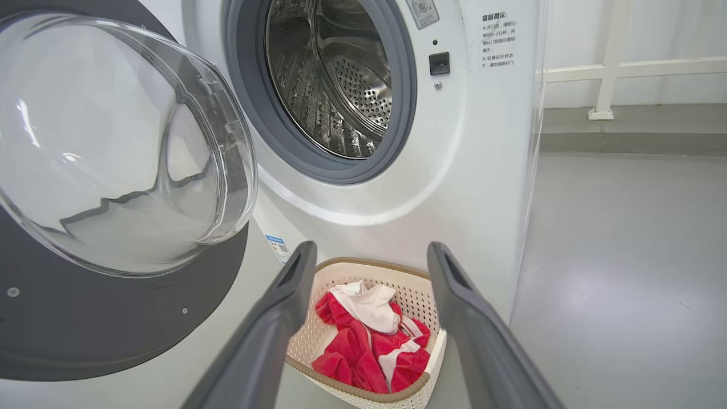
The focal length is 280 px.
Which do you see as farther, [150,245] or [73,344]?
[150,245]

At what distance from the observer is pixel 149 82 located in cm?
28.9

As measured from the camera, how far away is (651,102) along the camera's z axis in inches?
37.43

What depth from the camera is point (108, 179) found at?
255 millimetres

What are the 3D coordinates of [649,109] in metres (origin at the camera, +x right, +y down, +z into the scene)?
(0.975, -0.323, 0.923)

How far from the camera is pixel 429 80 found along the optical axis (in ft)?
1.059

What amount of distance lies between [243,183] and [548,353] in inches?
21.66

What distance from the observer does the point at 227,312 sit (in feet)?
2.342

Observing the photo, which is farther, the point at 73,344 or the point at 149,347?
the point at 149,347

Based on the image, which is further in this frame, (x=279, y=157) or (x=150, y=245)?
(x=279, y=157)

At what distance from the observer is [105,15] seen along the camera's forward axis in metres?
0.266

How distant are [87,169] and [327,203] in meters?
0.355

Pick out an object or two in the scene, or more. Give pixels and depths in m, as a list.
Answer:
- clothes [351, 353]: 0.448 m
- basket [391, 272]: 0.525 m

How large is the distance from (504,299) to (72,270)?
524mm

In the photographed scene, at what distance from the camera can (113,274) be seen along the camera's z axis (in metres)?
0.259

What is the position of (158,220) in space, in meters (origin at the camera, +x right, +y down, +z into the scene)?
(-0.216, 0.017, 0.291)

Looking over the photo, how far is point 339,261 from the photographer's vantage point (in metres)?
0.572

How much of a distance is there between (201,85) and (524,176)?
394 mm
